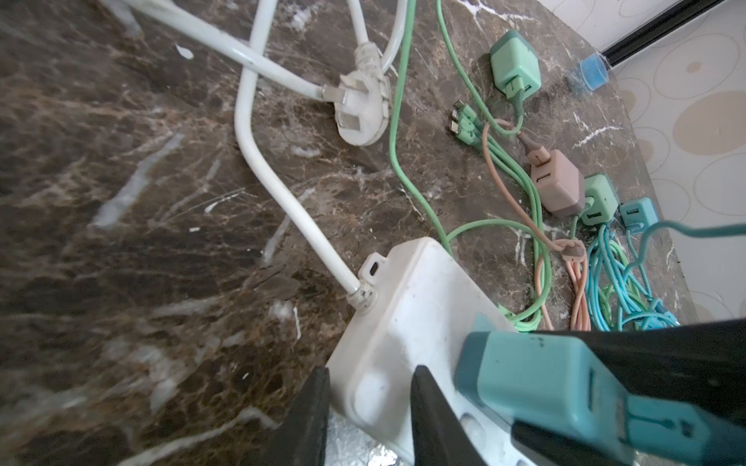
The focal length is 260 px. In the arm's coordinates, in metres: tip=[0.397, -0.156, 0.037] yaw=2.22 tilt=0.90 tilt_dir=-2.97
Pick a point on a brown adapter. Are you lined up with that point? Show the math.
Brown adapter: pixel (557, 186)
Where the gripper would land, going straight down: (367, 384)
Gap right in the image: about 0.192 m
Gap up in the image: about 0.124 m
Image right, in the arm's axes = (cos(yaw), sin(yaw)) = (cos(2.22), sin(2.22)) = (-0.605, 0.797)
Image up, in the arm's axes = (-sin(yaw), cos(yaw)) = (-0.797, -0.605)
Move = gap right * image right + gap up * image up = 0.192 * (-0.605, 0.797) + 0.124 * (-0.797, -0.605) = (-0.215, 0.078) m
New position = tip + move = (0.397, -0.156) + (-0.215, 0.078) = (0.182, -0.078) m
Distance to move = sqrt((-0.215)^2 + 0.078^2) = 0.229 m
Lined up (within 0.02 m)? 0.229 >= 0.02, so no
